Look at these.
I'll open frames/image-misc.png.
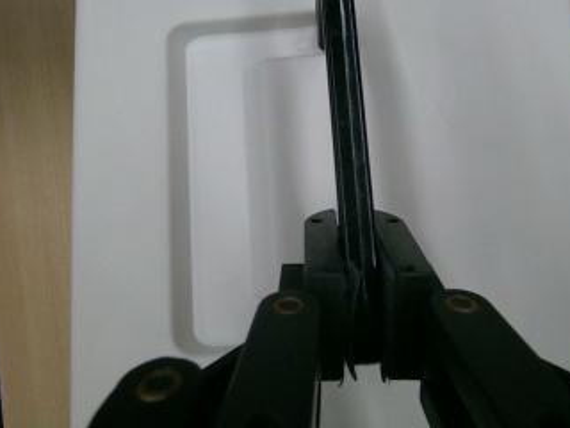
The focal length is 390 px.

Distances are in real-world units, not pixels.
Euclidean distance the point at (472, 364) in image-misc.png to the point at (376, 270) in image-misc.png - 3.3cm
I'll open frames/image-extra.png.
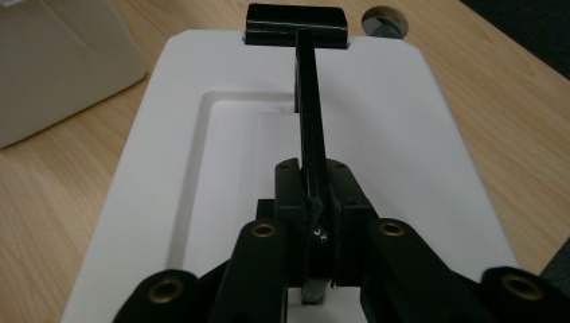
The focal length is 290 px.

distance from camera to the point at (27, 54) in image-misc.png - 31.4cm
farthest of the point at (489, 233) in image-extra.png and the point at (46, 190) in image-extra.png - the point at (46, 190) in image-extra.png
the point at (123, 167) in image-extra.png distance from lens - 14.0cm
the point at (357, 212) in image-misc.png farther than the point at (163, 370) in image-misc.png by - 2.7cm
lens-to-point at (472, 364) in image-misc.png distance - 5.3cm
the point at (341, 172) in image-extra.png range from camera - 9.2cm
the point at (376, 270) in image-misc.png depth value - 8.4cm
